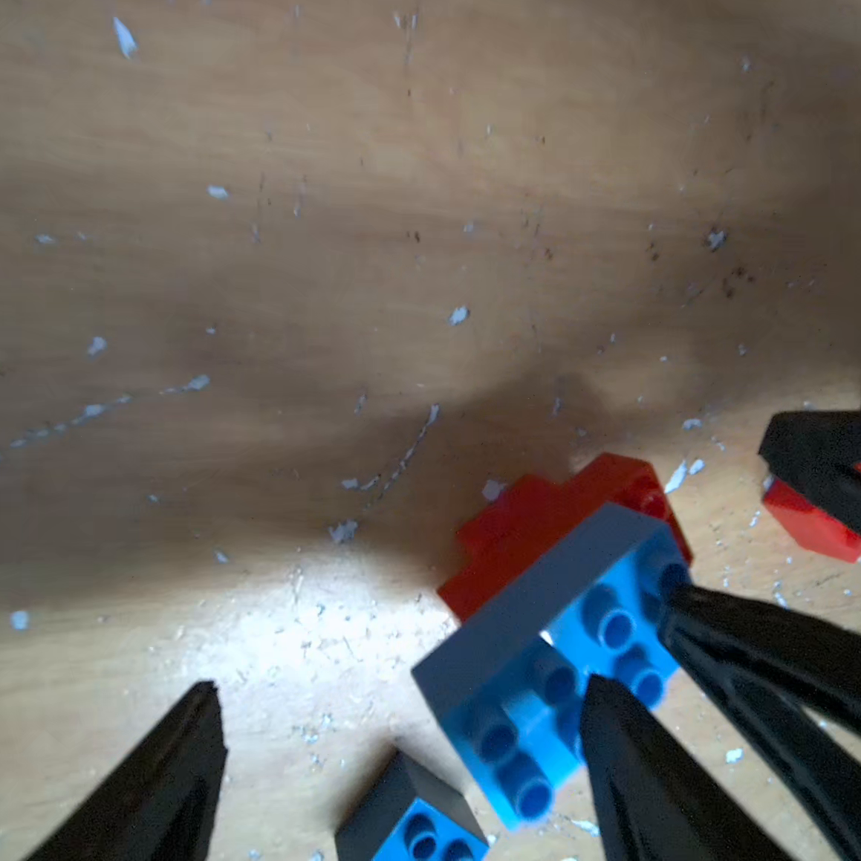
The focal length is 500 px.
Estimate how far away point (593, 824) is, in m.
0.070
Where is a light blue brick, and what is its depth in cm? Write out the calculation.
Pixel: (499, 683)
Endpoints: (461, 757), (684, 561)
Size in the image = √((684 − 461)² + (757 − 561)²) = 297 px
Physical size ≈ 6.7 cm
Depth = focal length × physical size ÷ size in the image = 500 × 6.7 ÷ 297 = 11.3 cm
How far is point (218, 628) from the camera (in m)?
0.142
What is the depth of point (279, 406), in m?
0.141
